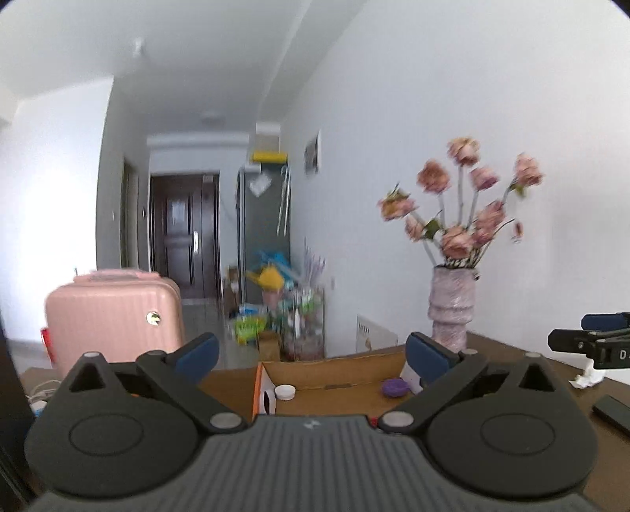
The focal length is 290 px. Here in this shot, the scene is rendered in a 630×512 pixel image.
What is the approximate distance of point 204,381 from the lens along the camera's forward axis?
23.73 inches

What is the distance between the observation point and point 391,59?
122.3 centimetres

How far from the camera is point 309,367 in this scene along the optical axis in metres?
0.585

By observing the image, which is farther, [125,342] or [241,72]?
[241,72]

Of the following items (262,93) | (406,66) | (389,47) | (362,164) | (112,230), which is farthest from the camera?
(262,93)

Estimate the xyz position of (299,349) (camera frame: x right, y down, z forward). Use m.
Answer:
(-0.116, 0.695, 2.278)

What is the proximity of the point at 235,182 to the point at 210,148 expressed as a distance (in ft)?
2.447

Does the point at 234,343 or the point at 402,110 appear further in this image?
the point at 234,343

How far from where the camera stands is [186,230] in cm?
450.6

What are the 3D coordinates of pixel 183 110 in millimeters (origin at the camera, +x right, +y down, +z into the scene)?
(-1670, -1942, 3146)

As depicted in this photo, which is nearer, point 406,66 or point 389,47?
point 406,66

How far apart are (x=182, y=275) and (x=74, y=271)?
245.8 centimetres

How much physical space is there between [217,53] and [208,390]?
265.3cm

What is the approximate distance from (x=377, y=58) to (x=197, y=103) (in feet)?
8.364

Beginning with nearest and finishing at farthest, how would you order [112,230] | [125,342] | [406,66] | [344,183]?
[125,342], [406,66], [344,183], [112,230]

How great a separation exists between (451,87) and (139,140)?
13.396 ft

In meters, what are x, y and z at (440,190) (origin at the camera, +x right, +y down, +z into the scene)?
(0.277, -0.157, 0.589)

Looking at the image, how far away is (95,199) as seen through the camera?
6.928 ft

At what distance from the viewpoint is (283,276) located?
2.771 metres

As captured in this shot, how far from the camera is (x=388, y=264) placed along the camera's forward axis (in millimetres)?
1450

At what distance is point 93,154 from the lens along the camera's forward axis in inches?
80.48

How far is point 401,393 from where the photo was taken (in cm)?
53.4

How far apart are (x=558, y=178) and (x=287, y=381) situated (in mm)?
851
